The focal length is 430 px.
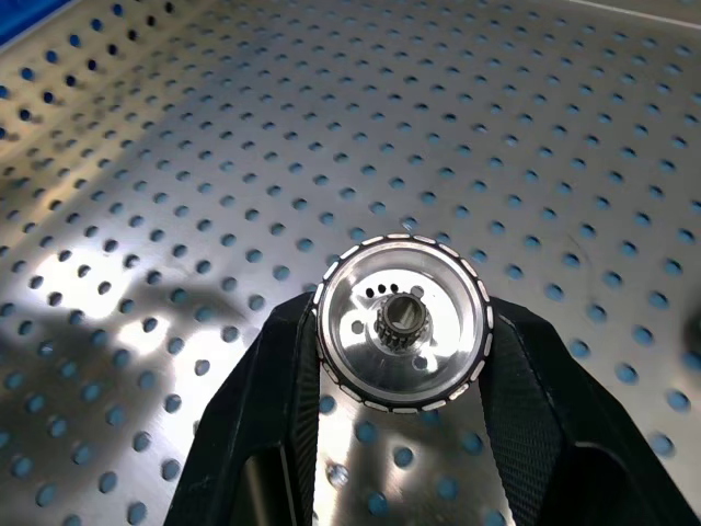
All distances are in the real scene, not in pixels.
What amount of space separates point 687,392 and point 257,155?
188 millimetres

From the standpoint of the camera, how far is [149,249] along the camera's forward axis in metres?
0.18

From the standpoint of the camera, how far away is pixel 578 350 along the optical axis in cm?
14.4

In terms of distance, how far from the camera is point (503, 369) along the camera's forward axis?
0.08 meters

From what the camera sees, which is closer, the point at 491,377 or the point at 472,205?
the point at 491,377

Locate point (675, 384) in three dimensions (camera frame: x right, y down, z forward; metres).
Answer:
(0.105, 0.039, 0.135)

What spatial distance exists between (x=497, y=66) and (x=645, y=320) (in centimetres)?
14.4

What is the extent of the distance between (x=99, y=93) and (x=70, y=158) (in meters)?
0.05

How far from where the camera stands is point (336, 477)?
13.1 cm

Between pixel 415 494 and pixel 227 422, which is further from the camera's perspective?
pixel 415 494

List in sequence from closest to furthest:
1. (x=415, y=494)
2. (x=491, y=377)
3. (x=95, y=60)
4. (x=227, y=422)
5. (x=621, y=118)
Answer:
(x=227, y=422)
(x=491, y=377)
(x=415, y=494)
(x=621, y=118)
(x=95, y=60)

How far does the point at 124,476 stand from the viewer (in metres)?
0.14

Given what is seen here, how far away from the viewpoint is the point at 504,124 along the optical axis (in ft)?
0.65

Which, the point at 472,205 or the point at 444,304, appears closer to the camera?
the point at 444,304

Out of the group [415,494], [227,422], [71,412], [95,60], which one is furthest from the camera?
[95,60]

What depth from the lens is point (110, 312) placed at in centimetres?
17.2

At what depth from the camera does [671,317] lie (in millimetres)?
146

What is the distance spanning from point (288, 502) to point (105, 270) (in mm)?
156

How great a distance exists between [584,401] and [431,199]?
128mm

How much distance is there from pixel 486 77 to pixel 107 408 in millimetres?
222

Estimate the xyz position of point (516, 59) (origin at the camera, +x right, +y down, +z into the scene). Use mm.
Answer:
(90, -104, 221)

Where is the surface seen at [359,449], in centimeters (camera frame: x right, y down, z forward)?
(0.5, 5.9, 13.5)

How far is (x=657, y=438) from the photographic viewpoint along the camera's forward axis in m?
0.13
